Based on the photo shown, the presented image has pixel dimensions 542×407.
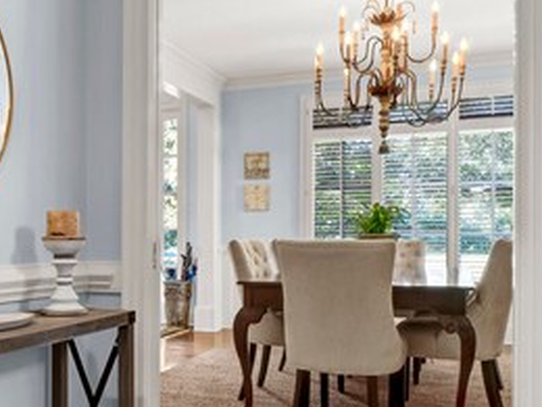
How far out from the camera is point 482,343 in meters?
3.56

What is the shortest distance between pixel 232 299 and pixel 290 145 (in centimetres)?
166

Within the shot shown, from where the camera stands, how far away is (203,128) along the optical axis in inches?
279

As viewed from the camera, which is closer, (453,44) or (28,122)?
(28,122)

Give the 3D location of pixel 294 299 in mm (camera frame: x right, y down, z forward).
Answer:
(98, 436, 3182)

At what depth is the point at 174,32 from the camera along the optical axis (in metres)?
5.59

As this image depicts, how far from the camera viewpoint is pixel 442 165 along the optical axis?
6786 mm

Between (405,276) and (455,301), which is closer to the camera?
(455,301)

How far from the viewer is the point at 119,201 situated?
2448 millimetres

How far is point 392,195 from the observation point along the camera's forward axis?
685cm

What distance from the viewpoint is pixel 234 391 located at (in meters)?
4.29

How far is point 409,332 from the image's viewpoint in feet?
11.7

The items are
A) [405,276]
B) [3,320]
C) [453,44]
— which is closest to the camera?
[3,320]

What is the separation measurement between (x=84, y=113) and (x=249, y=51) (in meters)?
3.85

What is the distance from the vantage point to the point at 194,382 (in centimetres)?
445

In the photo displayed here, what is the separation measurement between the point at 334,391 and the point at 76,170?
8.42 feet

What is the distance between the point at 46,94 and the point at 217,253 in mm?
4797

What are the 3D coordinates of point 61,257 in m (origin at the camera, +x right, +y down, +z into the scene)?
(-0.65, 0.17, 2.10)

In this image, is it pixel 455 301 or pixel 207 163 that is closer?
pixel 455 301

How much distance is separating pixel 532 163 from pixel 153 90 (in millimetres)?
1233

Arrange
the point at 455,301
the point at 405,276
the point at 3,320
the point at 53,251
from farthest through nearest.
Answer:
1. the point at 405,276
2. the point at 455,301
3. the point at 53,251
4. the point at 3,320

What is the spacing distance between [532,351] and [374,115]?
500cm

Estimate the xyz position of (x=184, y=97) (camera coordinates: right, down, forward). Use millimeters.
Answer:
(-840, -1004, 6657)
